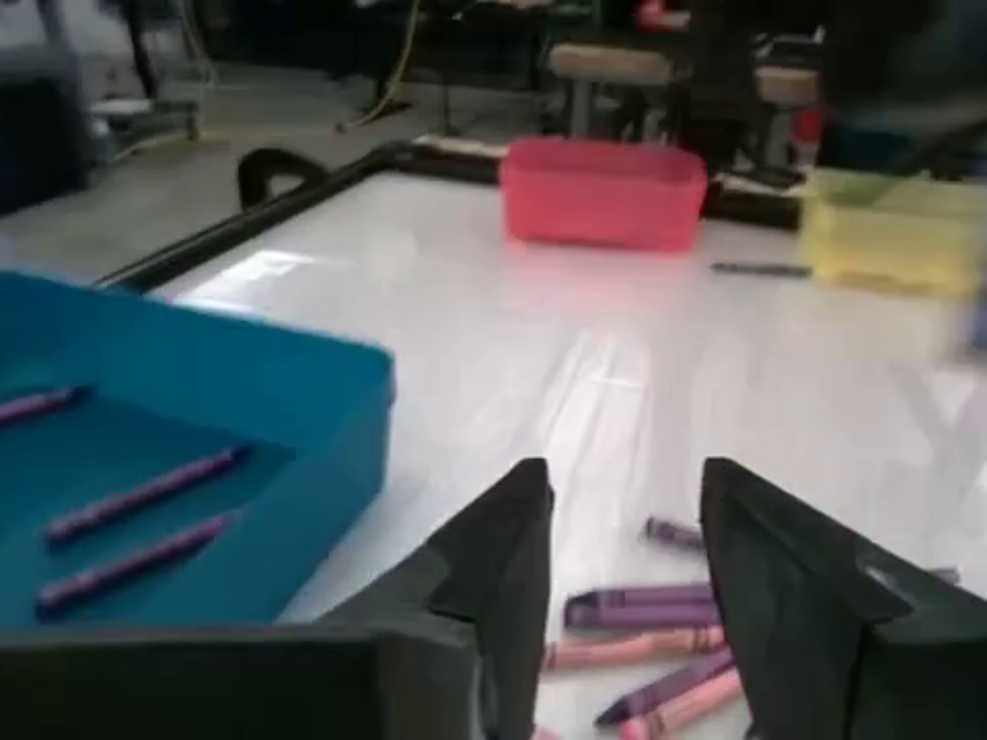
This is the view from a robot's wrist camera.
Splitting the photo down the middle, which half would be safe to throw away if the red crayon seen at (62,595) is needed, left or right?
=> Right.
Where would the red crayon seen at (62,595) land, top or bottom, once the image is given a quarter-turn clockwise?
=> Top.
